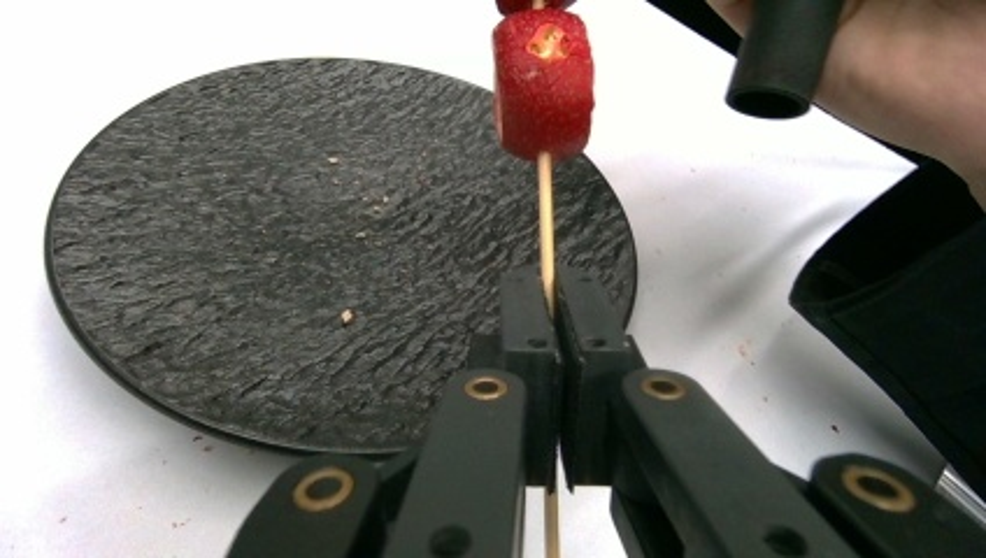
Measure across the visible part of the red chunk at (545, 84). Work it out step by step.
Actual size: about 1.9 cm
Endpoints: (497, 86), (592, 83)
Apparent size = sqrt((592 - 497)^2 + (86 - 83)^2) = 95 px
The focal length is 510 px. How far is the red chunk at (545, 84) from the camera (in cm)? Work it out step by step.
Depth = focal length * actual size / apparent size = 510 * 1.9 / 95 = 10.2 cm
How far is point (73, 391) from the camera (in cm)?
14.6
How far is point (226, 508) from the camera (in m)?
0.135
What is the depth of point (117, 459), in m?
0.137
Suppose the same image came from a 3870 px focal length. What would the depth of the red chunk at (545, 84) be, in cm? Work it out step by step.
Depth = focal length * actual size / apparent size = 3870 * 1.9 / 95 = 77.4 cm
